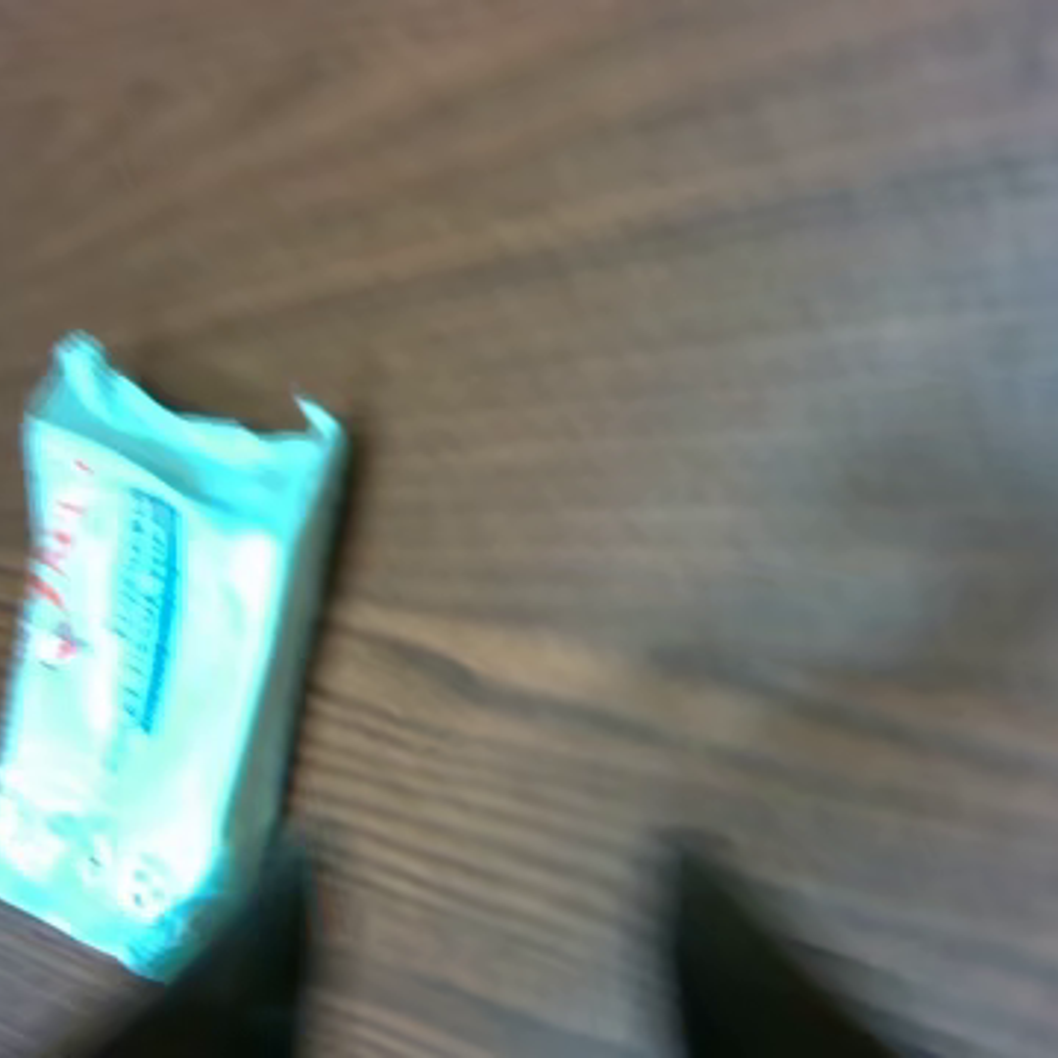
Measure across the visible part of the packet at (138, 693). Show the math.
True size ≈ 11.6 cm
Edge pixels: (92, 945), (189, 416)
Size in the image = √((189 - 92)² + (945 - 416)²) = 538 px
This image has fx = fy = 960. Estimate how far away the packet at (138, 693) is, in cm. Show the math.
Depth = focal length × true size / size in the image = 960 × 11.6 / 538 = 20.7 cm
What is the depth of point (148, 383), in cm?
23.5
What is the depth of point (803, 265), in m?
0.168
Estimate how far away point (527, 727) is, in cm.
18.8
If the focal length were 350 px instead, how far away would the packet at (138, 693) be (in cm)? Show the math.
Depth = focal length × true size / size in the image = 350 × 11.6 / 538 = 7.5 cm
